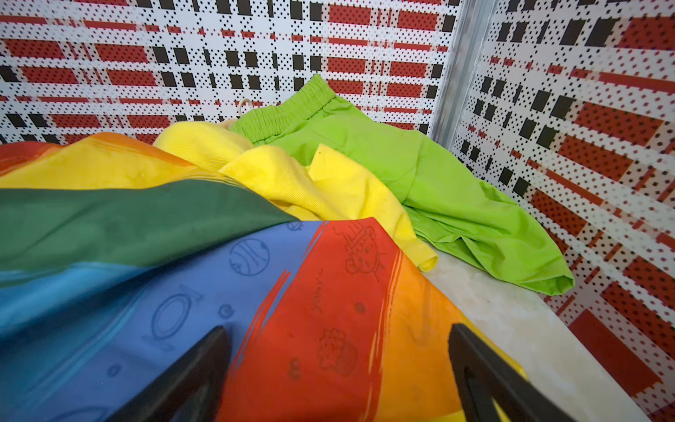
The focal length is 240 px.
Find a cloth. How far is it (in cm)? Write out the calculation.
Pixel: (472, 222)
Edges: (279, 105), (569, 270)
Span in the image = √((569 − 279)² + (270 − 105)²) = 334 px
Physical span ≈ 43.4 cm
Depth = focal length × physical span ÷ span in the image = 240 × 43.4 ÷ 334 = 31.2 cm
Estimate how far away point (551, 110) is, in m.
0.291
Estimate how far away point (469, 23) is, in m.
0.386
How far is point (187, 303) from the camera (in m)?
0.098
